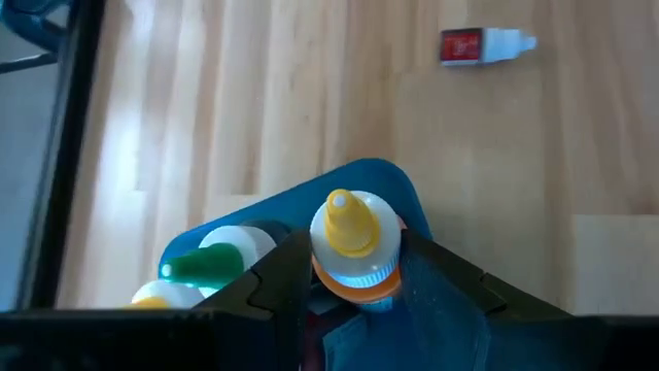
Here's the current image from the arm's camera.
In the camera's picture, would you move the gripper up or down to point at the bottle at pixel <472, 45>? Answer in a sentence.
Move up in the image.

What is the forward (approach-axis) distance from the jaw tips to the bottle at pixel <472, 45>? Roughly is fine. Answer in a sentence.
The bottle at pixel <472, 45> is 10 cm ahead.

Relative to my fingertips, how far to the side is the bottle at pixel <472, 45>? Roughly is fine. Tell me briefly.
Estimate: 7 cm right.

